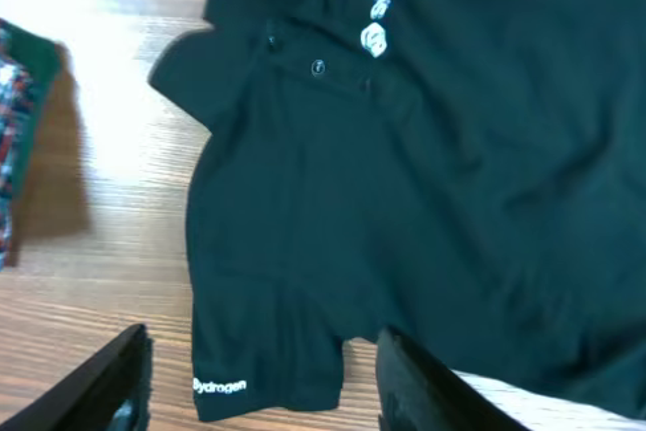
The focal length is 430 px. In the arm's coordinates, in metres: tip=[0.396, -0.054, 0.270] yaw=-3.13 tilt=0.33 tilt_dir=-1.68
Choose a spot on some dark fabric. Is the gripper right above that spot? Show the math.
Dark fabric: at (442, 186)
Where the gripper would land: (253, 190)
Error right in the picture: about 0.167 m
Error up in the picture: about 0.004 m
Picture right, in the arm's axes = (cos(yaw), sin(yaw)) = (cos(-3.13), sin(-3.13)) = (-1.000, -0.012)
Picture up, in the arm's axes = (-sin(yaw), cos(yaw)) = (0.012, -1.000)
Move = error right * picture right + error up * picture up = 0.167 * (-1.000, -0.012) + 0.004 * (0.012, -1.000) = (-0.167, -0.006) m
Target = tip + move = (0.396, -0.054) + (-0.167, -0.006) = (0.229, -0.060) m
Distance to move = sqrt((-0.167)^2 + (-0.006)^2) = 0.167 m
Lined up (within 0.02 m)? 0.167 >= 0.02, so no
